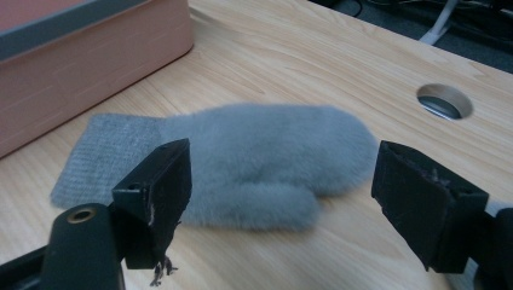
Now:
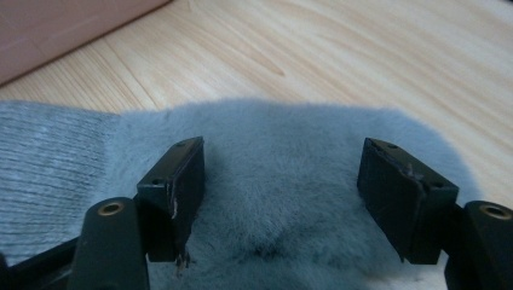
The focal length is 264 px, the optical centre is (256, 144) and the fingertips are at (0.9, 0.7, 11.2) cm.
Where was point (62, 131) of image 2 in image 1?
[137, 126]
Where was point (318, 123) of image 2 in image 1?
[284, 117]
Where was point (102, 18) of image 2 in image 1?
[146, 66]
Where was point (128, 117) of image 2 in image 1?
[171, 118]
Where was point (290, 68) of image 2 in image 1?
[268, 89]
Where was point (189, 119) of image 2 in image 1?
[207, 116]
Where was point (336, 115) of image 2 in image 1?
[293, 111]
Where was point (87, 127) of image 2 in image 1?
[149, 124]
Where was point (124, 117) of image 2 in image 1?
[168, 119]
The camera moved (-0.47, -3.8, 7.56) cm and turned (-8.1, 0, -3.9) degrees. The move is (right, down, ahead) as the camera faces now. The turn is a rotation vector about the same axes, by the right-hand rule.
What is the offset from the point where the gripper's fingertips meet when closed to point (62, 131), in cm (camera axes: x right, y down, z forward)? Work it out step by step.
In image 1: (137, 126)
Lens distortion: small
Without the rotation = (137, 126) rotated by (8.1, 0, 3.9) degrees = (137, 80)
Shift in x = 137 - 62 = 75 px
Pixels from centre = 137 - 256 = -119 px
Depth = (focal length × move right - pixels from centre × move ahead) / shift = (264 × (-0.47) - (-119) × 7.56) / 75 = (-124.08 - (-899.64)) / 75 = 775.56 / 75 = 10.3 cm
Right of the camera = (x - centre x) × depth / focal length = (62 - 256) × 10.3 / 264 = -7.6 cm
Down from the camera = (y - centre y) × depth / focal length = (131 - 144) × 10.3 / 264 = -0.5 cm
Offset = (right, down, depth) - fingertips = (-7.6, -0.5, 10.3) - (0.9, 0.7, 11.2) = (-8.5, -1.2, -0.9) cm
Between the fingers? no
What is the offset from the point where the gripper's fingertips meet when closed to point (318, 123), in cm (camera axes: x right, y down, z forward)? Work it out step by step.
In image 1: (284, 117)
Lens distortion: small
Without the rotation = (284, 117) rotated by (8.1, 0, 3.9) degrees = (288, 81)
Shift in y = 81 - 123 = -42 px
Pixels from centre = 81 - 144 = -63 px
Depth = (focal length × move down - pixels from centre × move ahead) / shift = (264 × (-3.8) - (-63) × 7.56) / (-42) = (-1003.2 - (-476.28)) / (-42) = -526.92 / (-42) = 12.5 cm
Right of the camera = (x - centre x) × depth / focal length = (318 - 256) × 12.5 / 264 = 2.9 cm
Down from the camera = (y - centre y) × depth / focal length = (123 - 144) × 12.5 / 264 = -1.0 cm
Offset = (right, down, depth) - fingertips = (2.9, -1.0, 12.5) - (0.9, 0.7, 11.2) = (2.0, -1.7, 1.3) cm
Between the fingers? no
